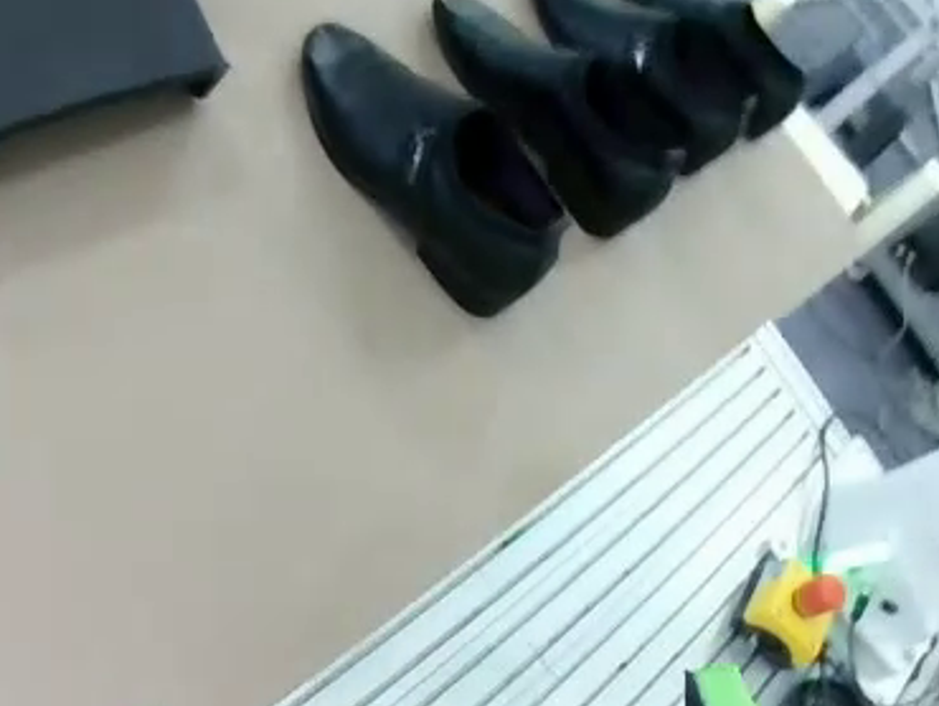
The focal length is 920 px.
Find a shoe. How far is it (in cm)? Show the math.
Position in the image: (412, 146)
Edge pixels: (373, 202), (479, 107)
Size in pixels = √((479 − 373)² + (202 − 107)²) = 142 px
Actual size ≈ 10.3 cm
Distance from the camera = focal length × actual size / size in pixels = 920 × 10.3 / 142 = 66.7 cm
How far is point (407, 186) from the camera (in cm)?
62.3
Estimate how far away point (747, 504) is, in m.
0.918
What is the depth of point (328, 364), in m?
0.605
